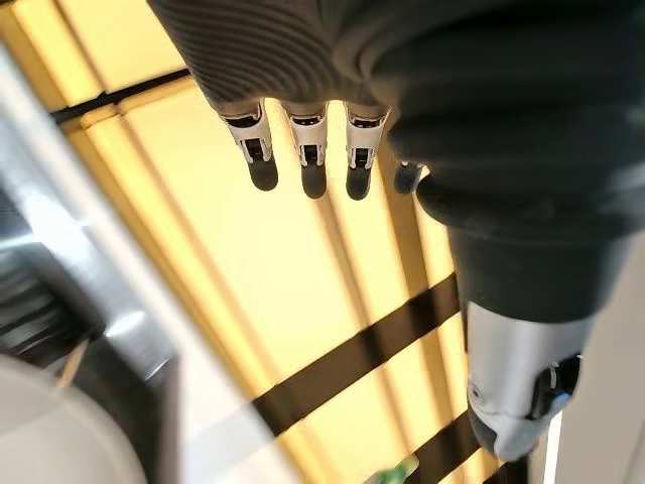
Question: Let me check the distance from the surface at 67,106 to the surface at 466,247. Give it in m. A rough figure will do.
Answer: approximately 0.26 metres

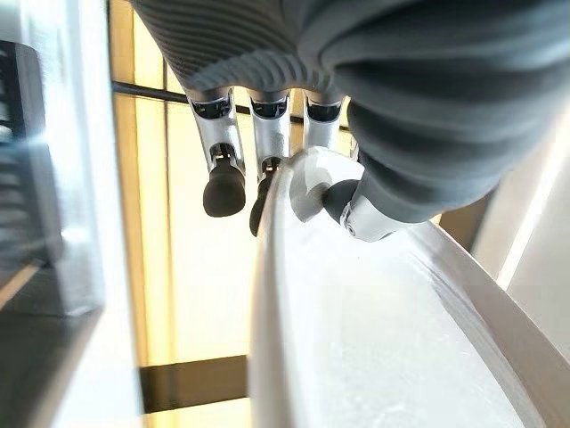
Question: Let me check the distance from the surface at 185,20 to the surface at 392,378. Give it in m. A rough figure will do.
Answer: approximately 0.17 metres

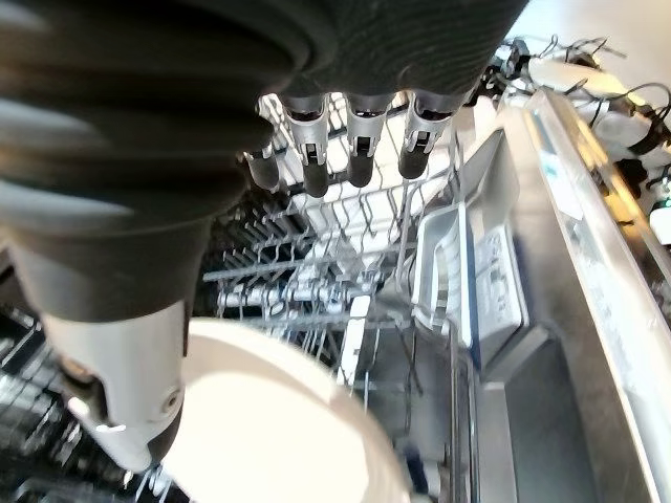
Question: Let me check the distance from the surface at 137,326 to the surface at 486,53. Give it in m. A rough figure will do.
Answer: approximately 0.10 metres

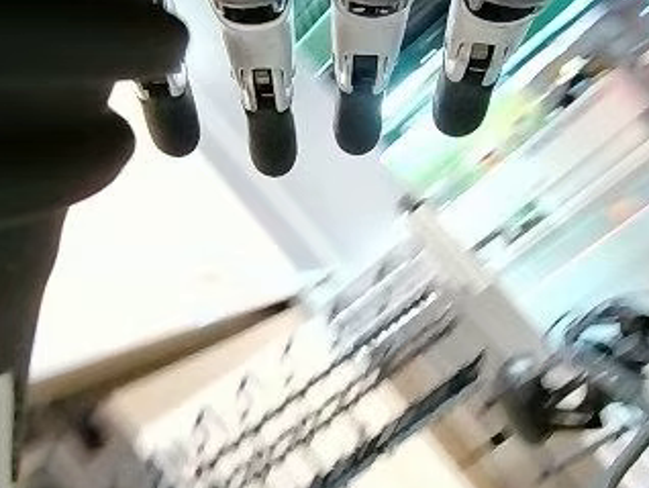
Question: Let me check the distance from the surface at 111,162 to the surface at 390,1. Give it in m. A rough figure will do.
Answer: approximately 0.08 metres

